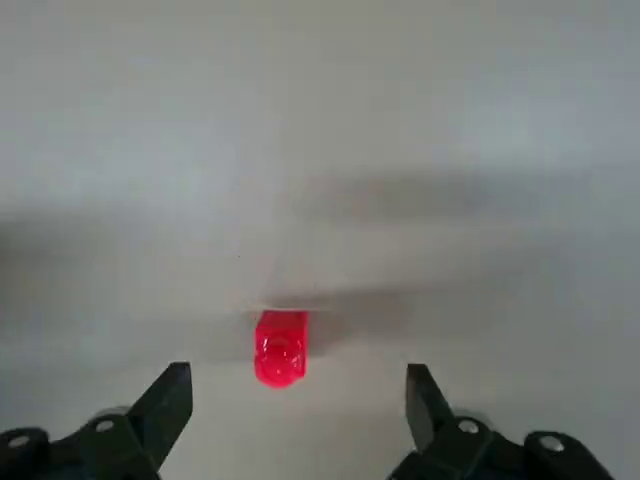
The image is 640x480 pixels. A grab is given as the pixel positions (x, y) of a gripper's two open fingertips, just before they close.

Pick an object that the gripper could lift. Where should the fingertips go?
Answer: [[242, 341], [324, 342]]

